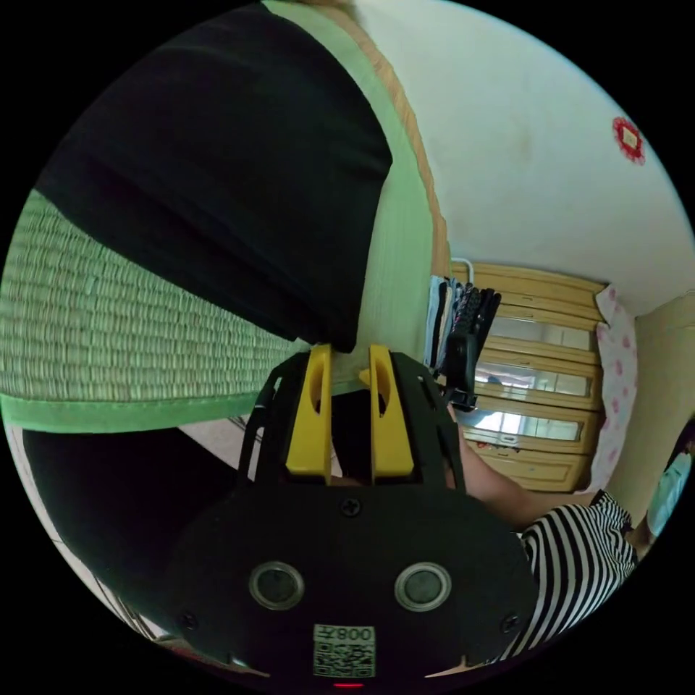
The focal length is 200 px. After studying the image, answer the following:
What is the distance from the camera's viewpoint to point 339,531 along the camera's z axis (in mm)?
42

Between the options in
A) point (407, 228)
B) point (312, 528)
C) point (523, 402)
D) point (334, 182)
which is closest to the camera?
point (312, 528)

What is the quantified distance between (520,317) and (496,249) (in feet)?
2.25

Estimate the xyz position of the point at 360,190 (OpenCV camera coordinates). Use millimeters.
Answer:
(13, -239, 240)

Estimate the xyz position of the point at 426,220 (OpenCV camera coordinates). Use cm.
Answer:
(31.8, -57.7, 72.9)

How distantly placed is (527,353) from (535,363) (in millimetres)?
129

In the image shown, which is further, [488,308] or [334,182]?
[488,308]

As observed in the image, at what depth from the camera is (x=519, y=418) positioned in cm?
152.4

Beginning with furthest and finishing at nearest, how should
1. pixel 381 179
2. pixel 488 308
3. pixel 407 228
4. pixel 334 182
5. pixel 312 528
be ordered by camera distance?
pixel 488 308, pixel 407 228, pixel 381 179, pixel 334 182, pixel 312 528

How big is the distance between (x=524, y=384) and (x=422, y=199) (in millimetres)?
1860

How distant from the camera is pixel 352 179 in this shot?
0.718ft

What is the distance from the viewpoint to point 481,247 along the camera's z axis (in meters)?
1.51

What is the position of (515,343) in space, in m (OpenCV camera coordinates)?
(1.558, -0.114, 1.579)

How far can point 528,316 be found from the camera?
153.0cm

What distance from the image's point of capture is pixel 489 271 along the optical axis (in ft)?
5.54

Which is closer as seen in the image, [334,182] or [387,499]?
[387,499]

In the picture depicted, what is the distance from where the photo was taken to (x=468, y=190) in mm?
914

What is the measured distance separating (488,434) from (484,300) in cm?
149.9

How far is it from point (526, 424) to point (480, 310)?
5.071 feet

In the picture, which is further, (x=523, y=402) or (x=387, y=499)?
(x=523, y=402)

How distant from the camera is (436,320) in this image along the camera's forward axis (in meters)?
0.93

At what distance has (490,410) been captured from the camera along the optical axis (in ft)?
5.46

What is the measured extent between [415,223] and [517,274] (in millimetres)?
1826
